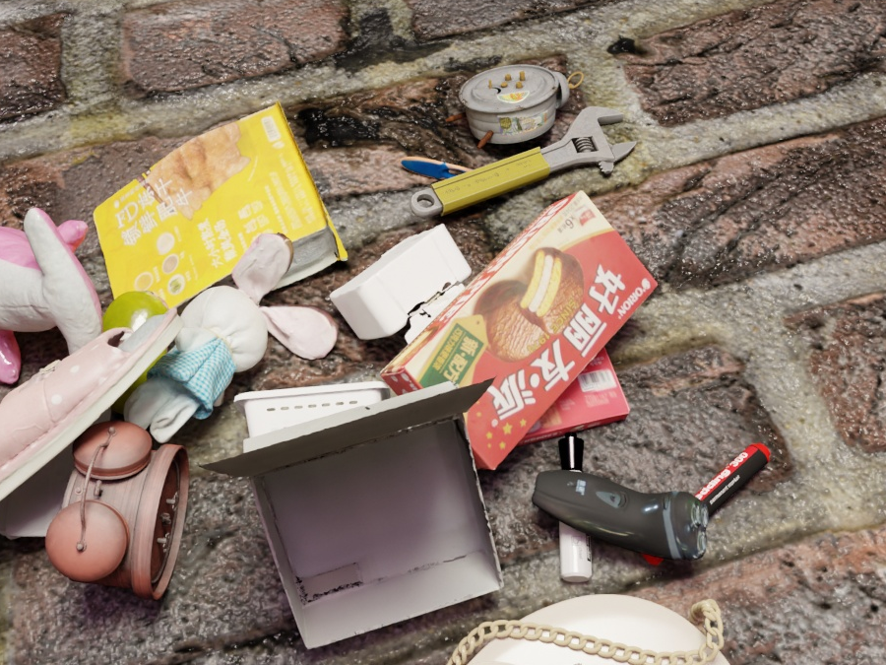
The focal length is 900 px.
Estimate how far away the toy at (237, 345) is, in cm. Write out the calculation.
Edges: (124, 417), (321, 310)
Physical size ≈ 19.6 cm
Apparent size = √((321 - 124)² + (417 - 310)²) = 224 px
Depth = focal length · physical size / apparent size = 900 · 19.6 / 224 = 78.8 cm
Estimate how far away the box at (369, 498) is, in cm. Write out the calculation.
Edges: (204, 466), (474, 464)
Physical size ≈ 17.7 cm
Apparent size = √((474 - 204)² + (466 - 464)²) = 270 px
Depth = focal length · physical size / apparent size = 900 · 17.7 / 270 = 59.0 cm
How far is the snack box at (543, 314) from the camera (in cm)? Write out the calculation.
Edges: (639, 259), (467, 433)
Physical size ≈ 20.9 cm
Apparent size = √((639 - 467)² + (433 - 259)²) = 245 px
Depth = focal length · physical size / apparent size = 900 · 20.9 / 245 = 76.8 cm
